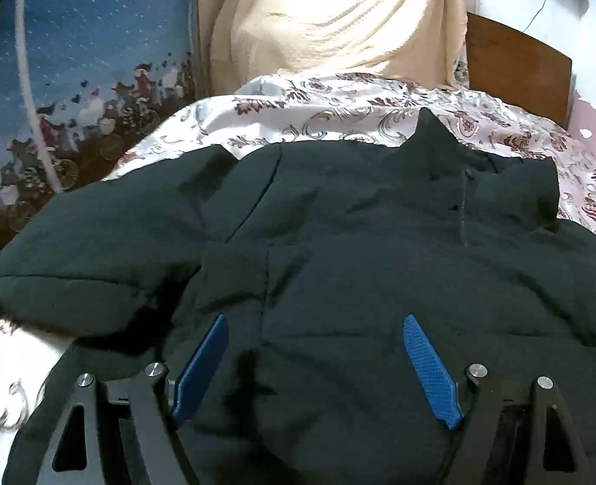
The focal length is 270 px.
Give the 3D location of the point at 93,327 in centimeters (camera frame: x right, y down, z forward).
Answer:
(-12.5, 5.0, 12.1)

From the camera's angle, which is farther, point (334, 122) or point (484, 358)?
point (334, 122)

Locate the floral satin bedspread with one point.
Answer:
[355,103]

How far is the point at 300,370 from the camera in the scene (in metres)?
0.125

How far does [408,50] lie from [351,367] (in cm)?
121.0

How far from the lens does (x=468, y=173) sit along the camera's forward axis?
0.809 ft

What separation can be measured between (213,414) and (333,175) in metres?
0.215

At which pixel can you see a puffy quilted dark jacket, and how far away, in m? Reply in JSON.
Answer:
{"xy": [355, 255], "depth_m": 0.176}

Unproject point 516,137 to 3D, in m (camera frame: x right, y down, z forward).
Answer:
(0.563, -0.278, 0.477)

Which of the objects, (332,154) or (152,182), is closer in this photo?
(152,182)

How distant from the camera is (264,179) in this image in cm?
23.8

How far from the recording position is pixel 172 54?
0.754 meters

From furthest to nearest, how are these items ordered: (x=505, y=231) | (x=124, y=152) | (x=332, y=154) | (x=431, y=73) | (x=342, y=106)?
(x=431, y=73)
(x=124, y=152)
(x=342, y=106)
(x=332, y=154)
(x=505, y=231)

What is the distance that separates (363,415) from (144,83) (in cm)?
101.8

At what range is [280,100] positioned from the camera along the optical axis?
16.71 inches

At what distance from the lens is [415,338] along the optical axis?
9.9 cm

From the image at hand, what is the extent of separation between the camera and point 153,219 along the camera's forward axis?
0.616 feet

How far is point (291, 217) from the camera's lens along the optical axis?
20.1cm

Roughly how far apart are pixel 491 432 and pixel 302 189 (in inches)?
8.43
